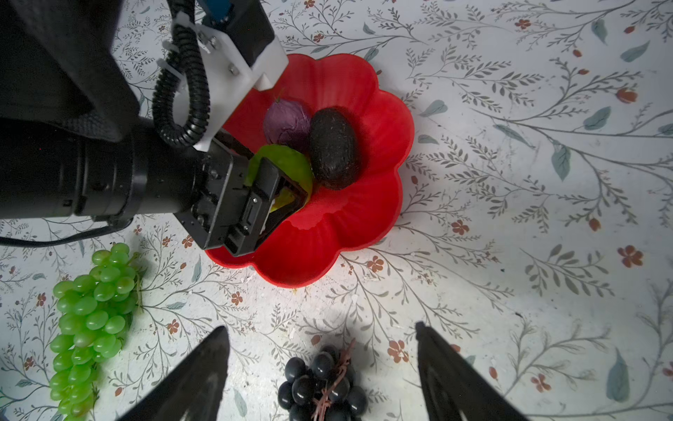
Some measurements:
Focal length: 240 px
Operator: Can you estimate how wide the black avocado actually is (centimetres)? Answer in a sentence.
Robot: A gripper closing on the black avocado needs an opening of about 5.0cm.
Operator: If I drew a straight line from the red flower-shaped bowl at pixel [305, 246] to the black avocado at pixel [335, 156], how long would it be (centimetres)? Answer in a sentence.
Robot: The real-world distance between the red flower-shaped bowl at pixel [305, 246] and the black avocado at pixel [335, 156] is approximately 9.5cm.
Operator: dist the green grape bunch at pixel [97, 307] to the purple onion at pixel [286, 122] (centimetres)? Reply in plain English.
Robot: Straight-line distance, the green grape bunch at pixel [97, 307] to the purple onion at pixel [286, 122]: 28.9cm.
